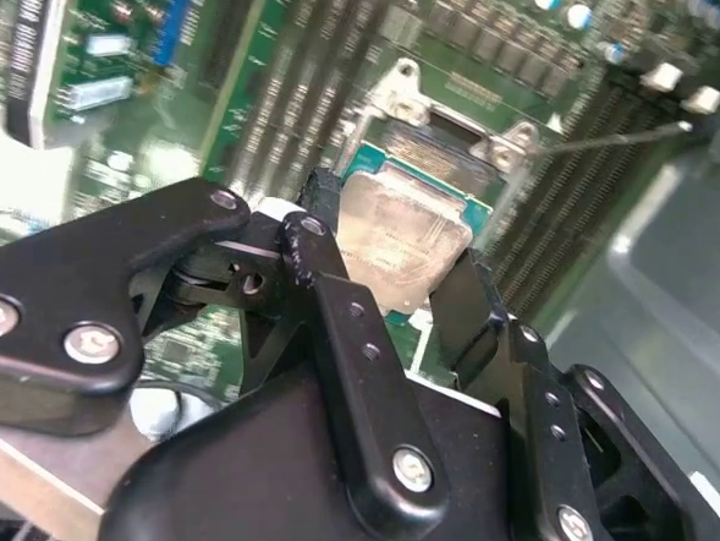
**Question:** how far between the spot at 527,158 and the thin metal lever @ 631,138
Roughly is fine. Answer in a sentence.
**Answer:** It comes to 4 centimetres.

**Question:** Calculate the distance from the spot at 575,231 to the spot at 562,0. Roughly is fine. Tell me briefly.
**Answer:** 10 centimetres

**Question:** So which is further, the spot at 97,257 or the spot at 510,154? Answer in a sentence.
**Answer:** The more distant is the spot at 510,154.

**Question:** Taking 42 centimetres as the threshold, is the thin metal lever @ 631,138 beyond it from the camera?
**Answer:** No.

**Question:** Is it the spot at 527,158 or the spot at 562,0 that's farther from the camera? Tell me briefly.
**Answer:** The spot at 527,158.

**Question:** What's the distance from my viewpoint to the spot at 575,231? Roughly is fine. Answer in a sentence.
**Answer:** It's about 22 centimetres away.

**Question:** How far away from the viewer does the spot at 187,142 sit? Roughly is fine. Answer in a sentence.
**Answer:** It's 20 centimetres away.

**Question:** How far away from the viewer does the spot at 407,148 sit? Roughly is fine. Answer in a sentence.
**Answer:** The camera is 20 centimetres from the spot at 407,148.

